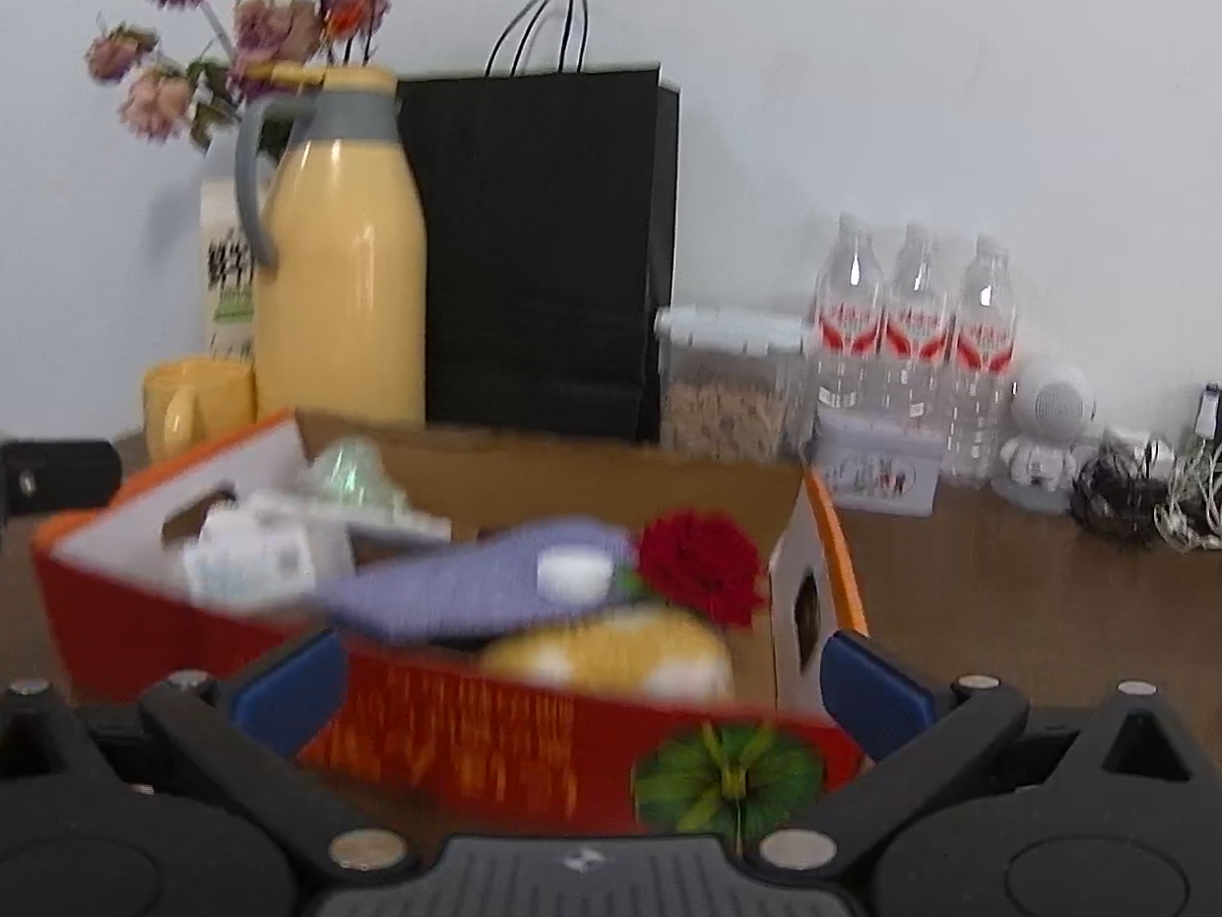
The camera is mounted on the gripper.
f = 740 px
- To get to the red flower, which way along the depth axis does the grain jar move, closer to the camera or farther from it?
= closer
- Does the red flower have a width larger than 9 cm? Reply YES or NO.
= NO
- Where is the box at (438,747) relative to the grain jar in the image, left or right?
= left
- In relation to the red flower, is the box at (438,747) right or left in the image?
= left
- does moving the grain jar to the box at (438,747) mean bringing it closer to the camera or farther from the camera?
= closer
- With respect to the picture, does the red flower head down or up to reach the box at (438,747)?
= down
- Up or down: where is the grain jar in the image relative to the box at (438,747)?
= up
